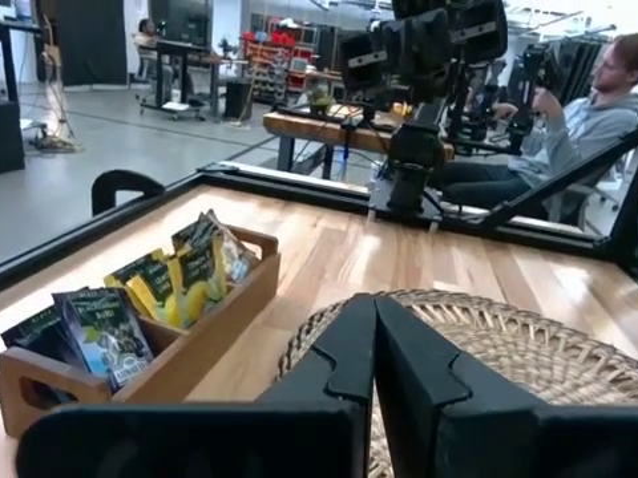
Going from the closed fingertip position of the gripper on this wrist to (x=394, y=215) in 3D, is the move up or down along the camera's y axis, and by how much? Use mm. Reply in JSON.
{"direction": "up", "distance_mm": 60}

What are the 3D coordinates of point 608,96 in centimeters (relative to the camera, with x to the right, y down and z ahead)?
(120.9, -59.8, 172.6)

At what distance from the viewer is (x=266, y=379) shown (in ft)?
1.139

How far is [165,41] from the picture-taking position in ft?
15.712

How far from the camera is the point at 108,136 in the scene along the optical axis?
4274mm

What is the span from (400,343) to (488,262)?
0.603 metres

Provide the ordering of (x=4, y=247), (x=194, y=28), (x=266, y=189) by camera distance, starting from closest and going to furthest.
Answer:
(x=266, y=189), (x=4, y=247), (x=194, y=28)

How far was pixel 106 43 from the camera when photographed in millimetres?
4734

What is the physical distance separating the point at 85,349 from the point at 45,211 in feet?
9.350

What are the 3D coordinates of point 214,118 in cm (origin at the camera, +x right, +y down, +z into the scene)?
(-117.1, -135.9, 493.1)

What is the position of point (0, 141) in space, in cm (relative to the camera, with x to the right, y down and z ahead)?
(-226.2, -69.5, 316.2)

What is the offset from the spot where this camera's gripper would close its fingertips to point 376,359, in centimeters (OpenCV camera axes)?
(-0.4, 0.4, -2.3)

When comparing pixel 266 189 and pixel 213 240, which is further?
pixel 266 189

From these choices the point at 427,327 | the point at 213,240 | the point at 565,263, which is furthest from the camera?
the point at 565,263

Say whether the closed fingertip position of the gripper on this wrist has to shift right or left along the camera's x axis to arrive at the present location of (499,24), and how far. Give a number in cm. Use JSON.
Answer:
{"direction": "right", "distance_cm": 18.5}

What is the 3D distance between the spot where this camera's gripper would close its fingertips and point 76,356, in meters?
0.227

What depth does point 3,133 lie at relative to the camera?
3172 millimetres

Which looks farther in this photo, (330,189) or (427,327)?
(330,189)

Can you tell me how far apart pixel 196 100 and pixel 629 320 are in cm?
517.2

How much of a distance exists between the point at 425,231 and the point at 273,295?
0.355 m

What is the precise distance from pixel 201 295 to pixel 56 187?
3181 mm

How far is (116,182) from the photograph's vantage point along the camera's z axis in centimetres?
67.3

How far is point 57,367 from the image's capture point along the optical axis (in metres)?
0.244

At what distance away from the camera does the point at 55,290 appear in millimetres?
441

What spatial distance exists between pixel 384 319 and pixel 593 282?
2.138 feet

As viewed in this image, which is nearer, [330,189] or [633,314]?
[633,314]

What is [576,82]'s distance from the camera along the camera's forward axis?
2.254m
